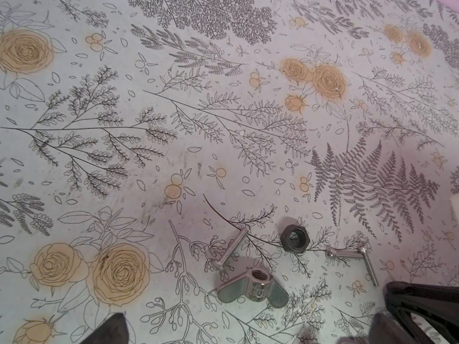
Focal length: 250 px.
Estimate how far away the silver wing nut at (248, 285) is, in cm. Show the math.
Physical size ≈ 4.8 cm
Opposite edges: (222, 283), (284, 289)
Size in pixels = √((284 - 222)² + (289 - 283)²) = 62 px
Depth = focal length · physical size / size in pixels = 250 · 4.8 / 62 = 19.4 cm
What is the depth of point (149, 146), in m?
0.205
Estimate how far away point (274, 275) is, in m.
0.202
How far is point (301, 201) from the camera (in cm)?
22.7
